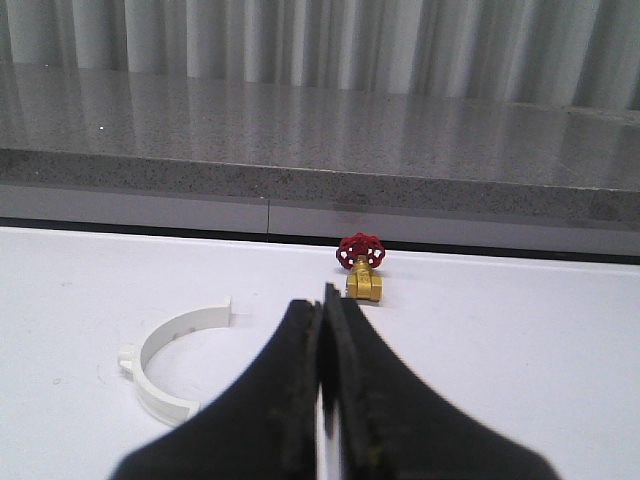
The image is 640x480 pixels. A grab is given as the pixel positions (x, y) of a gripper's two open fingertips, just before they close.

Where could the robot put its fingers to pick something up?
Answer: [[325, 256], [395, 263]]

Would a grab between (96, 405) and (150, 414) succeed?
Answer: No

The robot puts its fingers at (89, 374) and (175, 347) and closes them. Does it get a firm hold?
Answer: No

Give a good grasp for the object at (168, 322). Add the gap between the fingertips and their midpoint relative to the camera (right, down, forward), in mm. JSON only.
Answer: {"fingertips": [[112, 350], [167, 353]], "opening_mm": 43, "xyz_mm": [-143, 106, 390]}

